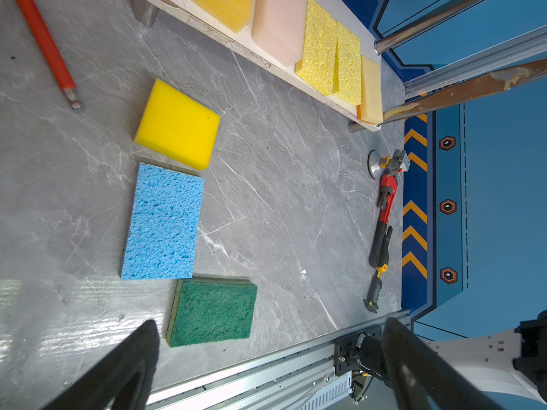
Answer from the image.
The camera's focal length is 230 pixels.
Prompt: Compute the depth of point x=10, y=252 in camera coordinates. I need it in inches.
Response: 8.0 in

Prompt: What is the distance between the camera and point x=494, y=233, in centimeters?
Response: 64.7 cm

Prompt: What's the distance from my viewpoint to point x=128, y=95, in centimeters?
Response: 26.4 cm

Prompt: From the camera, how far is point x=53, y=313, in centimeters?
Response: 22.0 cm

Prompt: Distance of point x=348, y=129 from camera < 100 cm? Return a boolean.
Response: true

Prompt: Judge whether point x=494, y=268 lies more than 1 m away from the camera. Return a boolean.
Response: false

